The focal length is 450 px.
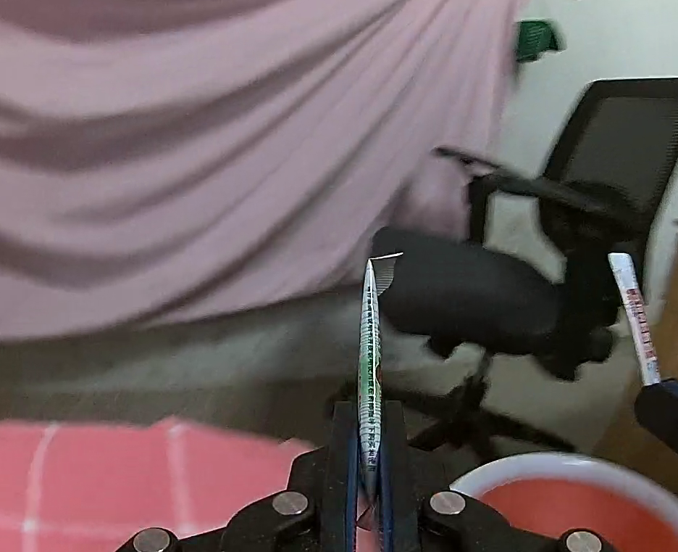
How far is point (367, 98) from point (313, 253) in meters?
0.39

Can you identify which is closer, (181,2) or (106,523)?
(106,523)

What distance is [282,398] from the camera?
1149 mm

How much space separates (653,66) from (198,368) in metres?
2.08

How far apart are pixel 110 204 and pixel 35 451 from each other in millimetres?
687

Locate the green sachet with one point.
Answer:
[372,350]

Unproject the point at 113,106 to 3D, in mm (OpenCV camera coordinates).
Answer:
(-442, -334, 748)

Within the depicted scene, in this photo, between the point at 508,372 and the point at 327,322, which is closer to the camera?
the point at 327,322

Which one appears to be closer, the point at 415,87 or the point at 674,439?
the point at 674,439

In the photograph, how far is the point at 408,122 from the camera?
1.03 metres

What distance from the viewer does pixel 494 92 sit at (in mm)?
1064

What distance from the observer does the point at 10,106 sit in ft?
2.11

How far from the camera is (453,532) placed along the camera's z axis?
0.07 m

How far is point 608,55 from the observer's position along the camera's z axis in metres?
1.28

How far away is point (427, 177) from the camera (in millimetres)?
1096

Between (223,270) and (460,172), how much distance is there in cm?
64.4

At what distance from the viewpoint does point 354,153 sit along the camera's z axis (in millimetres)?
1006

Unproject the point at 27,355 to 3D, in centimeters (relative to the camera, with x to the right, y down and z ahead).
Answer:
(-77.7, 18.1, 89.7)
